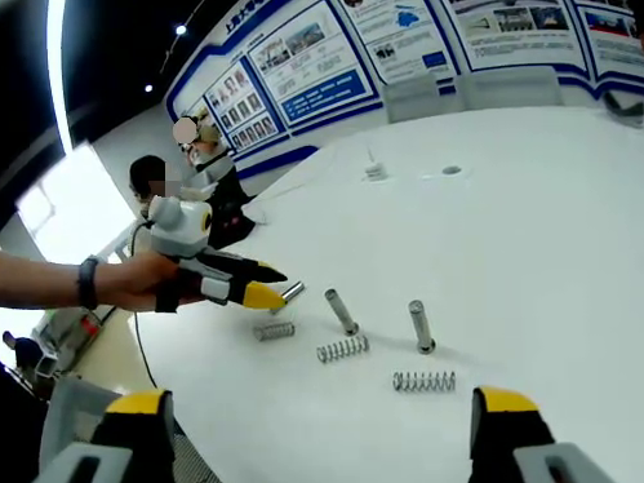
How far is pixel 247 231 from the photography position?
26.39 inches

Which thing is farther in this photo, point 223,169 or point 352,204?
point 223,169

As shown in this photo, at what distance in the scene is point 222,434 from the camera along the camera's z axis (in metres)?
0.217

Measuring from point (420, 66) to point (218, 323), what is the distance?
7.226ft

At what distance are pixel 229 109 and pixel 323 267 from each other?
354.9 centimetres

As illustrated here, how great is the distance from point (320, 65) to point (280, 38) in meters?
0.533

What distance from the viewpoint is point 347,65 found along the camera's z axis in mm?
2032

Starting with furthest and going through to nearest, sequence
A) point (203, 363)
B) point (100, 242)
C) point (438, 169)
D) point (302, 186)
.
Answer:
1. point (100, 242)
2. point (302, 186)
3. point (438, 169)
4. point (203, 363)

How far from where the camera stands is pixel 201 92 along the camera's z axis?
3.214 metres

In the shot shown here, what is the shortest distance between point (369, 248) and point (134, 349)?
2.682 m

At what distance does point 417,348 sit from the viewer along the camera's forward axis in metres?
0.222

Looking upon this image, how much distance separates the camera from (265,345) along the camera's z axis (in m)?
0.311

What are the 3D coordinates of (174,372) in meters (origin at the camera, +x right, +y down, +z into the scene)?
(-0.227, 0.195, 0.336)

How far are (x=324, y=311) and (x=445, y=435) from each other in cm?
20.2

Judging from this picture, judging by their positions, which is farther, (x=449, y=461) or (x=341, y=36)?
(x=341, y=36)

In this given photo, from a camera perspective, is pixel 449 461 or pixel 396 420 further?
pixel 396 420

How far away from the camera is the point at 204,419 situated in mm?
243

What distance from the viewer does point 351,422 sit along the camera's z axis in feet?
0.612

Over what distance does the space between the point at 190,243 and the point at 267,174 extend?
140.03 inches

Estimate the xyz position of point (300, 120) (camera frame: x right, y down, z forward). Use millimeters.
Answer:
(-237, -1318, 2749)

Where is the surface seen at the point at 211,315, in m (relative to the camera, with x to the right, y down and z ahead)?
(-0.191, 0.124, 0.426)

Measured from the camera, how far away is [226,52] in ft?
8.247

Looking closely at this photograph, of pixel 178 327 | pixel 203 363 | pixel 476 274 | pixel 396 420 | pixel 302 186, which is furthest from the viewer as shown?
pixel 302 186
